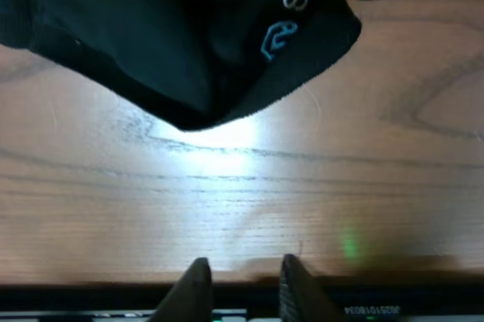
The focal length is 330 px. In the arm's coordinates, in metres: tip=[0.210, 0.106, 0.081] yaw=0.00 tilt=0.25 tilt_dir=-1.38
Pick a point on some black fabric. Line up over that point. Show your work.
Black fabric: pixel (179, 27)
Spot straight below the gripper: (236, 112)
Error right in the image ≈ -0.020 m
Error up in the image ≈ 0.051 m
Image right, in the arm's axes = (cos(yaw), sin(yaw)) = (cos(0.00), sin(0.00)) = (1.000, 0.000)
Image up, in the arm's axes = (-sin(yaw), cos(yaw)) = (0.000, 1.000)
Move = error right · image right + error up · image up = -0.020 · (1.000, 0.000) + 0.051 · (0.000, 1.000) = (-0.020, 0.051) m
New position = tip + move = (0.210, 0.106) + (-0.020, 0.051) = (0.190, 0.157) m
Length of the move = √((-0.020)² + 0.051²) = 0.055 m
Lined up already (within 0.02 m)? 0.055 ≥ 0.02, so no
